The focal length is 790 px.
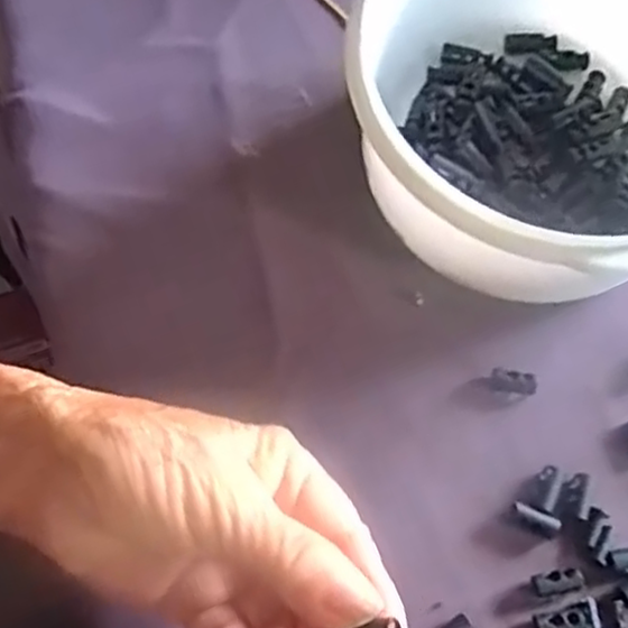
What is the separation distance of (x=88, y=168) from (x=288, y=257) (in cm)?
9.7

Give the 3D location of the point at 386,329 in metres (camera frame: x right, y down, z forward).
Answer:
(0.031, 0.007, 0.333)

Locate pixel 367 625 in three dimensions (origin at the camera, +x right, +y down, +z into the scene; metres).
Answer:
(0.015, 0.089, 0.218)

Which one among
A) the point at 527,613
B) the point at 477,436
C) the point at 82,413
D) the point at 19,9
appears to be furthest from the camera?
the point at 19,9

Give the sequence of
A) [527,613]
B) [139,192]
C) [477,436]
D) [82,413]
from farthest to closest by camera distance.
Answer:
[139,192]
[477,436]
[527,613]
[82,413]

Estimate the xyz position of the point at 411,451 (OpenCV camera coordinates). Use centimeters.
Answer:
(4.0, 5.6, 31.6)

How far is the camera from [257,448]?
0.254 m

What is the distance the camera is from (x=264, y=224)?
344mm

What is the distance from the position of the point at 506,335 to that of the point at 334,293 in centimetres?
7.5

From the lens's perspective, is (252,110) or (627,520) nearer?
(627,520)

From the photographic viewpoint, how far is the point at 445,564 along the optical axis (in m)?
0.298

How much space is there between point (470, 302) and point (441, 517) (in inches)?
3.63

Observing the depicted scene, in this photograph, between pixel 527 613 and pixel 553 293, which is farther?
pixel 553 293

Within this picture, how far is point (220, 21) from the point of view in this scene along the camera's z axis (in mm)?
386

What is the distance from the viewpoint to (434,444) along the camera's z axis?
0.317 meters

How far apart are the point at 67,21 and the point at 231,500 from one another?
0.866 ft

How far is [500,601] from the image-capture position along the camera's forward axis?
290 millimetres

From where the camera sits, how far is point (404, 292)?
1.104 ft

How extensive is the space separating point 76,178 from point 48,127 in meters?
0.028

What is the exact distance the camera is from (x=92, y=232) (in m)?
0.344

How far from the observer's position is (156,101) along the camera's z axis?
0.370 m

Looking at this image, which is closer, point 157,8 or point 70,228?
point 70,228

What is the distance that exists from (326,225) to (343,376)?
6.7 centimetres
